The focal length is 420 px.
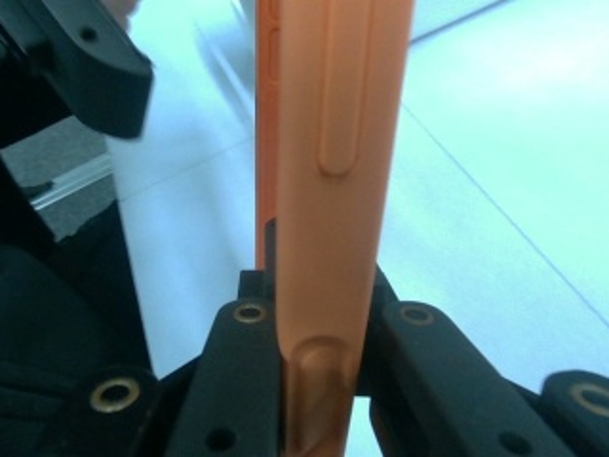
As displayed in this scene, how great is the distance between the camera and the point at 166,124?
1.013ft

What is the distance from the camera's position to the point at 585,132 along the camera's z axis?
0.24m

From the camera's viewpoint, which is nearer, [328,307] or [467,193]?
[328,307]

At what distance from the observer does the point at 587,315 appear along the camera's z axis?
0.629 ft

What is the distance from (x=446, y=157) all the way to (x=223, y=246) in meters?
0.14

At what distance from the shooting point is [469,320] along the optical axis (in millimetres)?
198

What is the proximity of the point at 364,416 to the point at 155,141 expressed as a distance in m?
0.23

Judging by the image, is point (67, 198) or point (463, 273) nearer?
point (463, 273)

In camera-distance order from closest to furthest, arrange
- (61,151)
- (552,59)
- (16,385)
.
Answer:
(16,385) < (552,59) < (61,151)

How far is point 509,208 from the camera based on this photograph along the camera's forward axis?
224 mm

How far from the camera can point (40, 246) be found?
437 millimetres

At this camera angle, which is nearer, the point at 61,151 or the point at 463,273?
the point at 463,273

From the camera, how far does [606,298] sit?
19.4 cm

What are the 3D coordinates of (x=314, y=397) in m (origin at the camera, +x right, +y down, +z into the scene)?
(0.002, 0.029, 0.071)

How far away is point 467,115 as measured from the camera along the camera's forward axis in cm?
26.1

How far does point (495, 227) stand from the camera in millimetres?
220

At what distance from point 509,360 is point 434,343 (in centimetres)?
14.0

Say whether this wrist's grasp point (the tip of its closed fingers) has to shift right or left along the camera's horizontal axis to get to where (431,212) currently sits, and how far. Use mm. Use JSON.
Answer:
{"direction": "right", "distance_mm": 69}

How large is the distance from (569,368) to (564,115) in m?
0.14

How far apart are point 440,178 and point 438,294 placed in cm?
7.0

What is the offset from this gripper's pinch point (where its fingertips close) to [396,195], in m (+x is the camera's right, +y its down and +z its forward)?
(0.053, -0.025, 0.128)

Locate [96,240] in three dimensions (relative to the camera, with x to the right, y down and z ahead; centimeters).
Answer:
(-18.7, 1.1, 35.6)

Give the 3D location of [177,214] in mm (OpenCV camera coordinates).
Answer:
(-82, -9, 262)

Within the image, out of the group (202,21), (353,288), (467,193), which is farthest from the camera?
(202,21)

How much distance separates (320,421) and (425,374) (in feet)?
0.07

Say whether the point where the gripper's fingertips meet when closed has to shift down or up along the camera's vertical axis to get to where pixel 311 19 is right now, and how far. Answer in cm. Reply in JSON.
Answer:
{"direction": "up", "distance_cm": 3.0}

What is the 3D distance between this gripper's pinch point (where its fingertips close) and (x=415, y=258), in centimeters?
12.1
